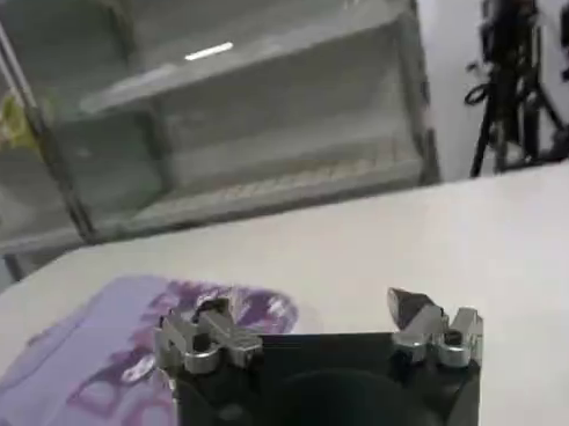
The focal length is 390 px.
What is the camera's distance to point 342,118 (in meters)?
1.299

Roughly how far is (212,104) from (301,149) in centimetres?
35.8

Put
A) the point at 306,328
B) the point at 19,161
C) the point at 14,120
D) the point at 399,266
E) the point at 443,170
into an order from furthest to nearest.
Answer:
the point at 19,161 > the point at 443,170 > the point at 14,120 > the point at 399,266 > the point at 306,328

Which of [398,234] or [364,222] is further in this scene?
[364,222]

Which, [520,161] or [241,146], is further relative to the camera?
[241,146]

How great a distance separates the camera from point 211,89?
1376mm

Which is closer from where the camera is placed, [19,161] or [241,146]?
[241,146]

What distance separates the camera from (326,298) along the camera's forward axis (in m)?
0.372

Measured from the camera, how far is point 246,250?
1.779 ft

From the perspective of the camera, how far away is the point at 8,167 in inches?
67.35

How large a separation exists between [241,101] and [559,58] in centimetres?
102.4

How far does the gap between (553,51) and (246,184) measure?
1041mm

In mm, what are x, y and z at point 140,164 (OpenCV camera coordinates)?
(-503, -168, 1380)

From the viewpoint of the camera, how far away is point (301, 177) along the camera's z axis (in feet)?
3.675

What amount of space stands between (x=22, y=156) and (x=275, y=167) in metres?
1.127

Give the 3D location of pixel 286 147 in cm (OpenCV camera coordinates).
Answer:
(1.1, -23.4, 138.5)

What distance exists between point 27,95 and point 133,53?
49.2cm

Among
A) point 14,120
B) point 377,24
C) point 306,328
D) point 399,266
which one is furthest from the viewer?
point 14,120

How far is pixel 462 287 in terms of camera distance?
0.325 m

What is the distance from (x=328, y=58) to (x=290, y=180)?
438mm

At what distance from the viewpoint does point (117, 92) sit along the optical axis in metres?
1.072

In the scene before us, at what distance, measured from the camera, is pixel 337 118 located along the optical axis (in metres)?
1.303

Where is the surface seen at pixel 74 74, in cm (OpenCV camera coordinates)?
(-61.7, -40.8, 116.8)
